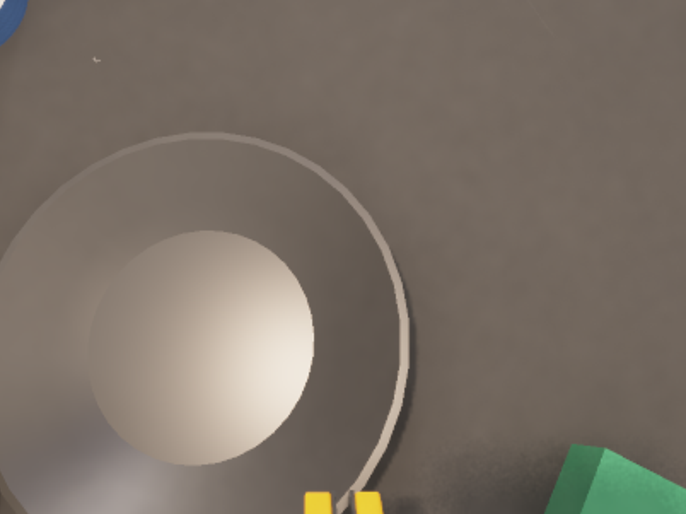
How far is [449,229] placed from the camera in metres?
0.243

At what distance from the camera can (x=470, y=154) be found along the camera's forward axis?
0.252 meters

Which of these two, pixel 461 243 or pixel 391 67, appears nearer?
pixel 461 243

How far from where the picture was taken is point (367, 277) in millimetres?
220

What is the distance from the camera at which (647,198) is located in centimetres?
24.3

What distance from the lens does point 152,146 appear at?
234 millimetres

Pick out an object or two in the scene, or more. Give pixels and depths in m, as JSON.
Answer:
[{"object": "plate", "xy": [188, 352], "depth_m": 0.231}, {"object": "cube", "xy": [622, 509], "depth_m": 0.184}]

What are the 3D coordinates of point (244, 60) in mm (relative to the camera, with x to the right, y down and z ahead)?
(-46, -93, 270)

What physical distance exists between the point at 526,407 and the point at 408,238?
0.078 m

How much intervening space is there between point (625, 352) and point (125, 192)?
0.674 feet

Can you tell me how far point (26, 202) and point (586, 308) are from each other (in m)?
0.242

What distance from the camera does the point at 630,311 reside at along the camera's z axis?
0.231 meters

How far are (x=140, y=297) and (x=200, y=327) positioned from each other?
2.9cm

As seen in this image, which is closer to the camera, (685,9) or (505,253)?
(505,253)

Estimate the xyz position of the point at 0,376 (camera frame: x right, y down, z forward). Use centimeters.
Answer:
(-12.9, 4.5, 21.6)

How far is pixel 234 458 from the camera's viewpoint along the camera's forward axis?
0.722 ft

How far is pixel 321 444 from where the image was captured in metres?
0.212

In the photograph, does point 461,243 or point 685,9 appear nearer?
point 461,243
